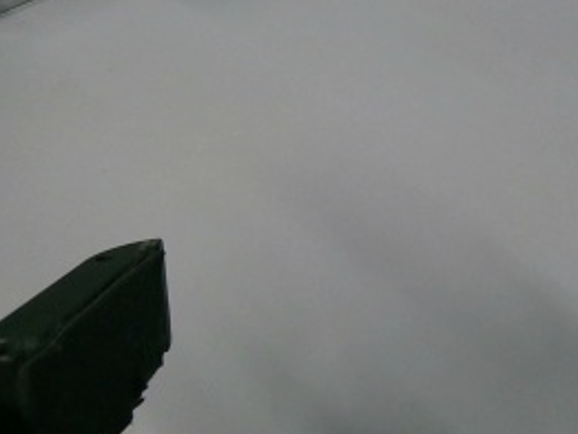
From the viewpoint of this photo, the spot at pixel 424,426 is 5.3 inches away.
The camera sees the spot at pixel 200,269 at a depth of 7.1 inches.
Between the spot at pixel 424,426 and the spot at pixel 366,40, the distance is 7.6 inches.
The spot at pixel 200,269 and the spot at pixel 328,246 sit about 1.9 inches from each other.
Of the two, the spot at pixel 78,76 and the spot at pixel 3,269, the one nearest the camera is the spot at pixel 3,269.
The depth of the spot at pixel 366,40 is 9.9 inches.
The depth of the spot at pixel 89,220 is 8.0 inches.
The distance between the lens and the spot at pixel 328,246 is 7.0 inches.
